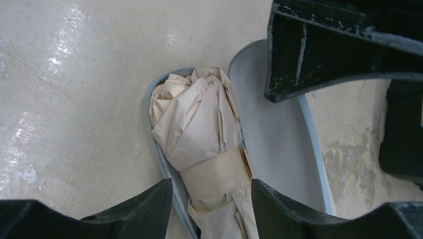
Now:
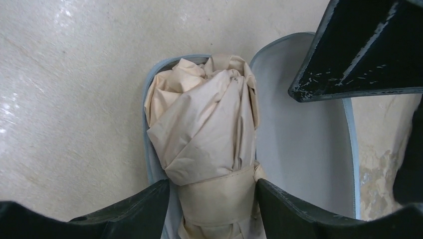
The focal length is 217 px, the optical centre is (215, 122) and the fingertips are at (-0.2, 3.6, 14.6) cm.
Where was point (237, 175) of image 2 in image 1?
[224, 156]
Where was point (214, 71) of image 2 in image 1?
[196, 79]
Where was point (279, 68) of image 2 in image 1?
[253, 69]
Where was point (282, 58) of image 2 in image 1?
[253, 60]
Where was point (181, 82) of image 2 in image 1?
[170, 91]
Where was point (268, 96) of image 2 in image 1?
[252, 98]
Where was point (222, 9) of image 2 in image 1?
[200, 29]
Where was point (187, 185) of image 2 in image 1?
[186, 169]
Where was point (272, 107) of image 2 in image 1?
[256, 108]
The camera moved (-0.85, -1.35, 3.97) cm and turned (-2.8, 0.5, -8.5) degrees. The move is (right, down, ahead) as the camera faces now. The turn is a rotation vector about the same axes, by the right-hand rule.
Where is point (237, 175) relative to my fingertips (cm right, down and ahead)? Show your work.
Same point in image 1: (224, 156)
Lens distortion: small
With the camera's turn undone = (224, 156) rotated by (2.8, -0.5, 8.5) degrees = (218, 146)
Parallax in y = 146 - 175 = -29 px
Pixels from centre = 146 - 122 = 24 px
Depth = (focal length * move down - pixels from centre * move ahead) / parallax = (217 * (-1.35) - 24 * 3.97) / (-29) = (-292.95 - 95.28) / (-29) = -388.23 / (-29) = 13.4 cm
Right of the camera = (x - centre x) * depth / focal length = (237 - 215) * 13.4 / 217 = 1.4 cm
Down from the camera = (y - centre y) * depth / focal length = (175 - 122) * 13.4 / 217 = 3.3 cm
From the fingertips = (right, down, depth) - fingertips = (1.4, 3.3, 13.4) - (-0.2, 3.6, 14.6) = (1.6, -0.3, -1.2) cm
Between the fingers? maybe
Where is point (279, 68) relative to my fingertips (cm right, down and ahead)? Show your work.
Same point in image 1: (253, 69)
Lens distortion: small
With the camera's turn undone = (253, 69) rotated by (2.8, -0.5, 8.5) degrees = (260, 64)
Parallax in x = 260 - 279 = -19 px
Pixels from centre = 260 - 215 = 45 px
Depth = (focal length * move right - pixels from centre * move ahead) / parallax = (217 * (-0.85) - 45 * 3.97) / (-19) = (-184.45 - 178.65) / (-19) = -363.1 / (-19) = 19.1 cm
Right of the camera = (x - centre x) * depth / focal length = (279 - 215) * 19.1 / 217 = 5.6 cm
Down from the camera = (y - centre y) * depth / focal length = (68 - 122) * 19.1 / 217 = -4.8 cm
From the fingertips = (right, down, depth) - fingertips = (5.6, -4.8, 19.1) - (-0.2, 3.6, 14.6) = (5.8, -8.4, 4.5) cm
Between the fingers? no
